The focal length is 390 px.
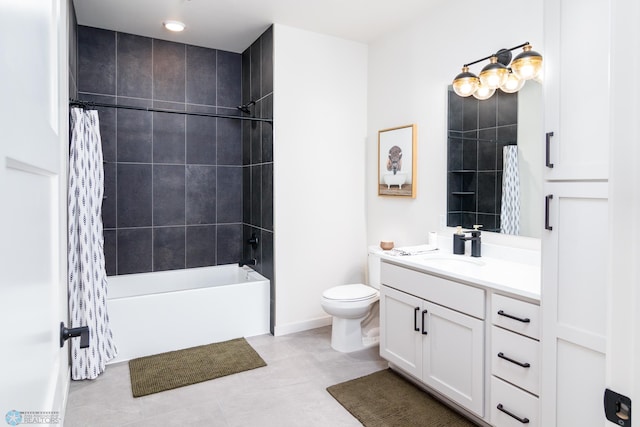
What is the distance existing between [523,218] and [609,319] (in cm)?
196

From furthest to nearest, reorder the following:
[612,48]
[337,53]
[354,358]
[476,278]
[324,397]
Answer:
[337,53] > [354,358] > [324,397] > [476,278] > [612,48]

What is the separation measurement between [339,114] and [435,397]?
8.26ft

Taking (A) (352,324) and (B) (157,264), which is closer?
(A) (352,324)

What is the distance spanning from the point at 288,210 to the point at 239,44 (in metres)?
1.79

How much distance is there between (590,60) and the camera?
1.39 metres

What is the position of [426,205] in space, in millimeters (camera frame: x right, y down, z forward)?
(859, -65, 3115)

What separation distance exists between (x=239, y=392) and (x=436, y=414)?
48.5 inches

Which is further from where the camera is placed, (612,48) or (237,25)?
(237,25)

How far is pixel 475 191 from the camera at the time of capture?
2.74 metres

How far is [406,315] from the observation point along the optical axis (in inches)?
98.2

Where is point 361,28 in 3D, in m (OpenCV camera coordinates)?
(0.37, -1.64, 3.42)

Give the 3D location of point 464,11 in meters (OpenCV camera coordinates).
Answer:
(1.03, -1.44, 2.76)

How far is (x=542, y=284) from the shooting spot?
1563 mm

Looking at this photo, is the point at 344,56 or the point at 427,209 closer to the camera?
the point at 427,209

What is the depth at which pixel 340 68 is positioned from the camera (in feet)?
12.1

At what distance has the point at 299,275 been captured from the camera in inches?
140

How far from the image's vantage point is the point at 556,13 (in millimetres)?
1464

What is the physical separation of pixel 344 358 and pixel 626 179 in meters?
2.70

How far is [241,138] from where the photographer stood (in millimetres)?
4168

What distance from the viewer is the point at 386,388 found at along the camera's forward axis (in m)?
2.54

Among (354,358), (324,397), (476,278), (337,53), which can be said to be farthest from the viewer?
(337,53)

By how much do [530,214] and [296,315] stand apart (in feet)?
7.05
